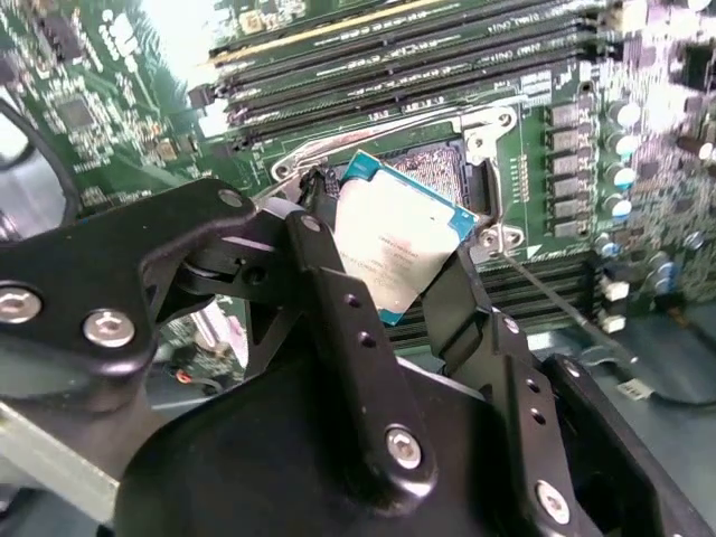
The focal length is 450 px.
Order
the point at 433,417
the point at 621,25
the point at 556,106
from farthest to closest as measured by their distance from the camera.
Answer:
the point at 556,106 → the point at 621,25 → the point at 433,417

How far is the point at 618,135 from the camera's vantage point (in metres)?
0.177

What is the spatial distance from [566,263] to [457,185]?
7.1 centimetres

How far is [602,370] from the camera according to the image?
216mm

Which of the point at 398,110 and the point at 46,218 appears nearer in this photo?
the point at 398,110

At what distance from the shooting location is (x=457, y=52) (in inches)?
6.48

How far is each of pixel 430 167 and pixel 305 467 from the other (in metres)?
0.148

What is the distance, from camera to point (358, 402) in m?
0.068

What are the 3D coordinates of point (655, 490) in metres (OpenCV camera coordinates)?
(0.059, 0.045, 0.087)

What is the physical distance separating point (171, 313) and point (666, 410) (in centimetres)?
20.5

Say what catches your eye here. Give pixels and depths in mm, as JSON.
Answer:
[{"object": "cpu", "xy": [397, 241], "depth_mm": 151}]

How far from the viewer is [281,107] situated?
0.175m

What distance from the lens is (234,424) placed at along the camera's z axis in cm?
6.2

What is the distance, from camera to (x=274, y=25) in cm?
16.2

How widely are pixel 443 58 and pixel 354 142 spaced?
0.152 ft

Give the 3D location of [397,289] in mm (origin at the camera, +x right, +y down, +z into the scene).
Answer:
(15, 9, 162)

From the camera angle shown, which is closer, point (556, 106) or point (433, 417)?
point (433, 417)

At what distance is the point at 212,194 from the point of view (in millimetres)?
105
